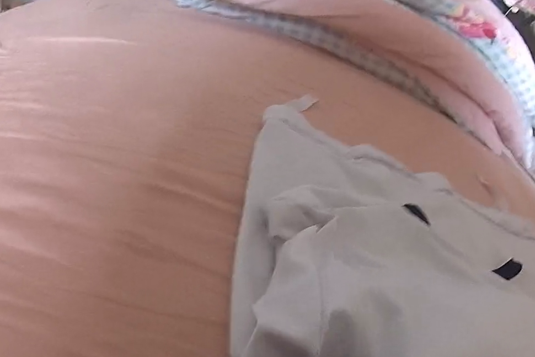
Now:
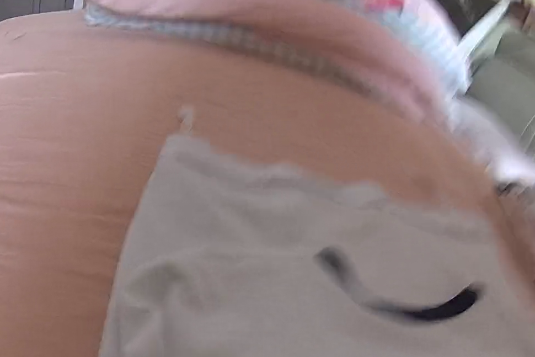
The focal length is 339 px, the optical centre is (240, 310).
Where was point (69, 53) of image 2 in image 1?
[159, 29]
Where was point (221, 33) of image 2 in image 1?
[314, 35]
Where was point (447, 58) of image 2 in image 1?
[531, 94]
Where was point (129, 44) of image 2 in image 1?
[221, 30]
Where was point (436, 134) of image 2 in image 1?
[514, 172]
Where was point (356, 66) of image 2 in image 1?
[445, 89]
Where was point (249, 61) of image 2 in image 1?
[343, 67]
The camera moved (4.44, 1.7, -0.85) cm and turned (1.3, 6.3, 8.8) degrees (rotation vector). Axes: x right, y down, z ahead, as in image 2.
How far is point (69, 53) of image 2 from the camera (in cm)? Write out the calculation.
In image 1: (159, 29)
Lens distortion: too large to triangulate
Depth ≈ 37.5 cm
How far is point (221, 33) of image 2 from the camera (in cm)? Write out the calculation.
In image 1: (314, 35)
Lens distortion: too large to triangulate
Depth ≈ 53.9 cm
